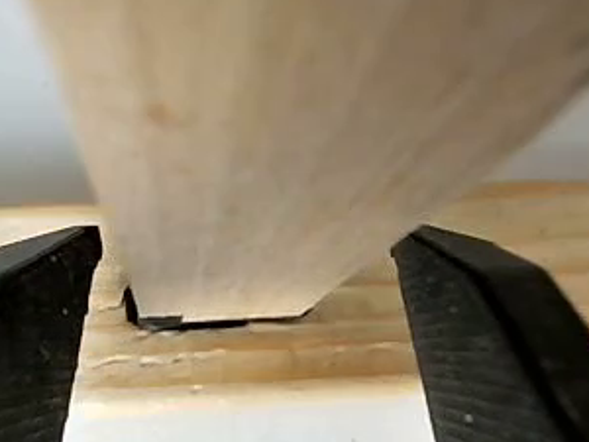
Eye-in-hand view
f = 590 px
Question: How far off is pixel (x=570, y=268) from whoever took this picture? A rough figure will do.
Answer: 12 cm.

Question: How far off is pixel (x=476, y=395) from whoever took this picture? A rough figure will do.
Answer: 7 cm.

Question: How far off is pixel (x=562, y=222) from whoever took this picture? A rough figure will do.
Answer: 12 cm.

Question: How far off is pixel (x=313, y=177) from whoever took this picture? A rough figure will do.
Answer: 5 cm.

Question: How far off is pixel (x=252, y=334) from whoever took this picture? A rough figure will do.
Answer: 11 cm.

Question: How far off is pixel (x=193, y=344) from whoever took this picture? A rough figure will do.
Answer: 11 cm.

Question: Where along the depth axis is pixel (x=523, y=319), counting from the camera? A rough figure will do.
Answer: 7 cm.

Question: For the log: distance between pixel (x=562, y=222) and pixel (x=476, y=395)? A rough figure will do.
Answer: 6 cm.

